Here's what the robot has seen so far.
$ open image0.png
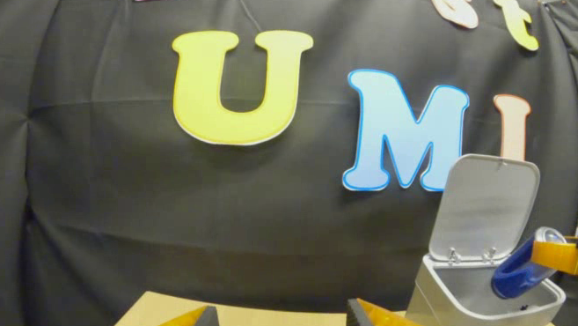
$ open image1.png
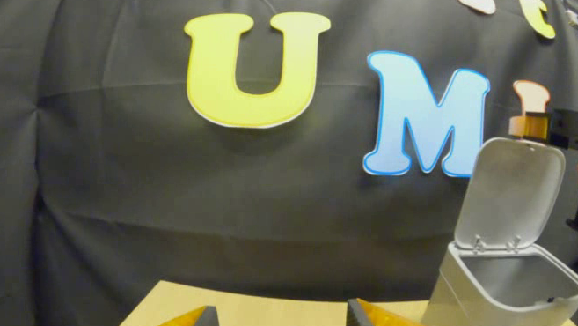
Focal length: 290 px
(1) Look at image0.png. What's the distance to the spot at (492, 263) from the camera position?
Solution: ~38.9 centimetres.
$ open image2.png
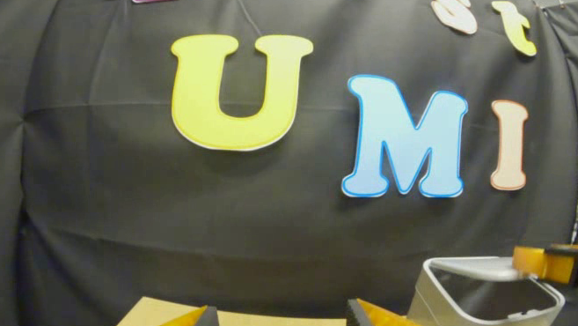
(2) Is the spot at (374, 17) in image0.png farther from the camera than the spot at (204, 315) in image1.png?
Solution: Yes.
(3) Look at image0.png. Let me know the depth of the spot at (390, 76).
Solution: ~63.5 centimetres.
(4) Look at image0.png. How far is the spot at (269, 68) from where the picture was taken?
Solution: ~62.0 centimetres.
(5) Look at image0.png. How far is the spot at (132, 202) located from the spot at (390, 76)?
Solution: ~72.5 centimetres.
